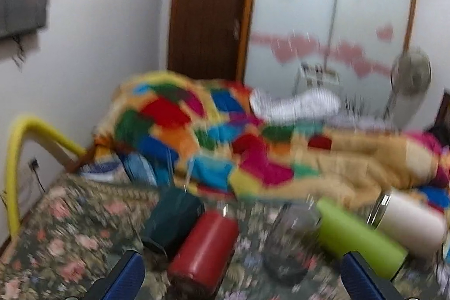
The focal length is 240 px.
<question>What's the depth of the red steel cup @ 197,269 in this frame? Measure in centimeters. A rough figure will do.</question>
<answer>Maybe 25 cm.</answer>
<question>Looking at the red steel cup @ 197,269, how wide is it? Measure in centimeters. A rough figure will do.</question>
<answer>Looks like 6 cm.</answer>
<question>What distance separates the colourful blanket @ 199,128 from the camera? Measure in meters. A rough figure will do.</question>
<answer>0.78 m or so.</answer>
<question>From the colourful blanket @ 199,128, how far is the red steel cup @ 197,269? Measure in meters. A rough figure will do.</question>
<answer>It's about 0.61 m.</answer>
